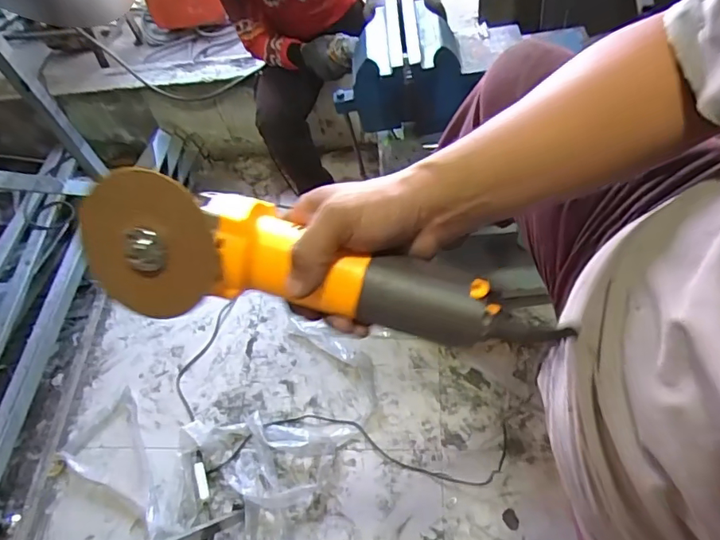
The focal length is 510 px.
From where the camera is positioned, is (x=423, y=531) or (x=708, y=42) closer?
(x=708, y=42)

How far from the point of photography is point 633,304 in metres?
0.341

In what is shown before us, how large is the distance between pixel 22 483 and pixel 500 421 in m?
1.386

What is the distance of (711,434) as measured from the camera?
27.8cm

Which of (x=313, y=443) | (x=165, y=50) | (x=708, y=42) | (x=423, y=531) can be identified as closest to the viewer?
(x=708, y=42)

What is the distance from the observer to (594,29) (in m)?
1.424

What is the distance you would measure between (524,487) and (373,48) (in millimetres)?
1168

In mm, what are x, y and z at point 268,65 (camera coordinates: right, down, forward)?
(-276, -618, 1572)

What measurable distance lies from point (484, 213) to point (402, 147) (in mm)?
816

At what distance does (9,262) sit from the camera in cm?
181.8

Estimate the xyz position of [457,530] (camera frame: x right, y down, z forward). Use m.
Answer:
(0.249, 0.669, 1.287)

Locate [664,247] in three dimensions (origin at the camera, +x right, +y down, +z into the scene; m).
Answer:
(0.212, -0.015, 0.348)

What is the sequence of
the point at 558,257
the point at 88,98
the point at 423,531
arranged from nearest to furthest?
1. the point at 558,257
2. the point at 423,531
3. the point at 88,98

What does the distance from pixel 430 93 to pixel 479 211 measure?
2.872 feet

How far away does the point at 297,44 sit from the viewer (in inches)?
58.48

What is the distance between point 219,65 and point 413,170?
1766mm

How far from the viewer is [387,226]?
0.356 meters

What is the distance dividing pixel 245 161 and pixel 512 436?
4.838 feet

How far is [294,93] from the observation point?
5.183 feet

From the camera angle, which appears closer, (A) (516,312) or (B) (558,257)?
(B) (558,257)

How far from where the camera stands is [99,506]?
1418 mm

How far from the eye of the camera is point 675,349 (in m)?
0.299

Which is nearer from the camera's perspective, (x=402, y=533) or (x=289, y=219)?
(x=289, y=219)
